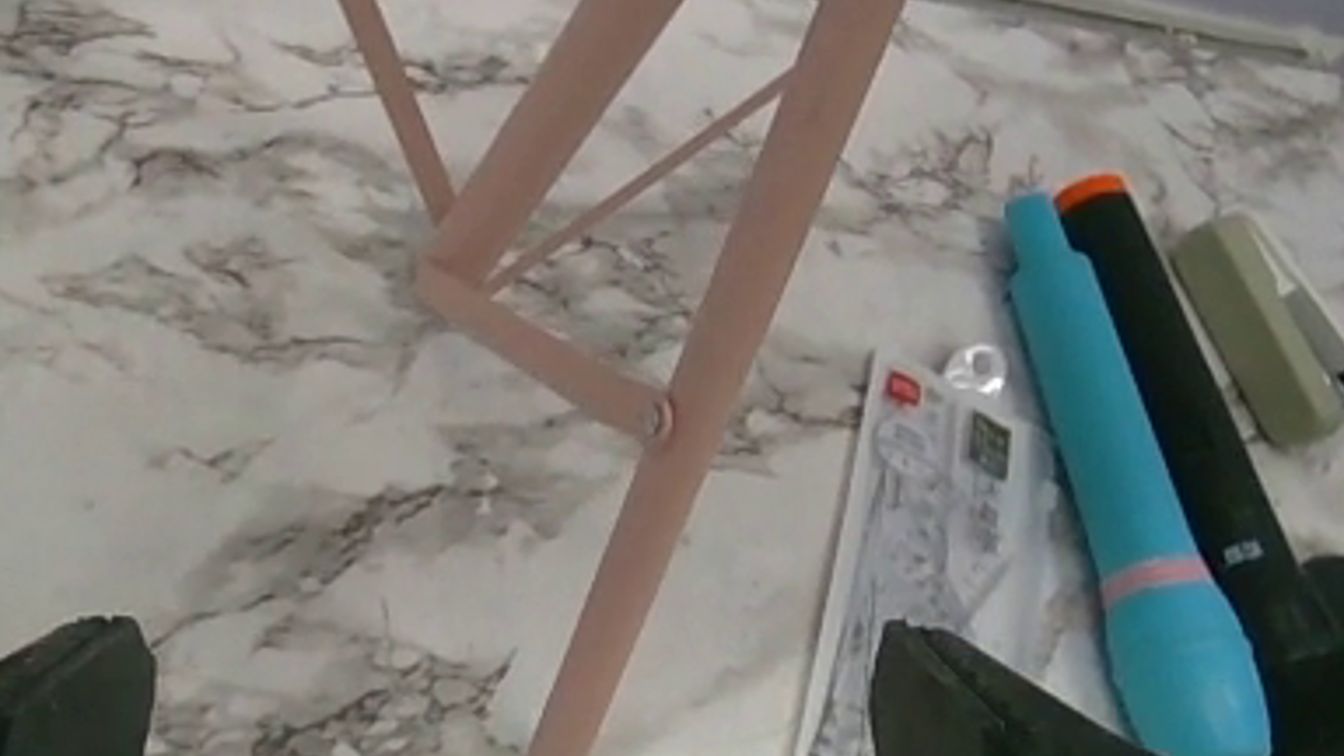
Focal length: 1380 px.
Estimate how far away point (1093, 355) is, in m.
0.511
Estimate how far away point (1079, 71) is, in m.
0.645
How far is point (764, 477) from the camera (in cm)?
45.5
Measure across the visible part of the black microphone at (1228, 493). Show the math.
Actual size ≈ 23.9 cm
Edges: (1103, 176), (1330, 748)
Apparent size = √((1330 - 1103)² + (748 - 176)²) = 615 px
